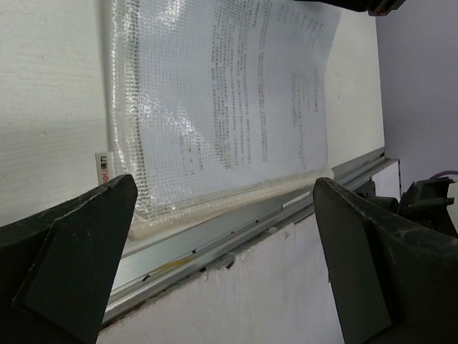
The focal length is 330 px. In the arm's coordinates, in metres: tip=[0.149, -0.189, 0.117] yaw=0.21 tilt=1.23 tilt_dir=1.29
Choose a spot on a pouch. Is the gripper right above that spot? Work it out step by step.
Pouch: at (224, 69)
Spot straight below the gripper: (103, 181)
Gap right in the picture: about 0.112 m
Gap up in the picture: about 0.102 m
Picture right, in the arm's axes = (cos(yaw), sin(yaw)) = (cos(0.21), sin(0.21)) = (0.978, 0.208)
Picture up, in the arm's axes = (-sin(yaw), cos(yaw)) = (-0.208, 0.978)
Move = gap right * picture right + gap up * picture up = 0.112 * (0.978, 0.208) + 0.102 * (-0.208, 0.978) = (0.088, 0.123) m
Goal = tip + move = (0.149, -0.189) + (0.088, 0.123) = (0.237, -0.066) m
Distance to move = sqrt(0.088^2 + 0.123^2) = 0.151 m
Lined up (within 0.02 m)? 0.151 >= 0.02, so no
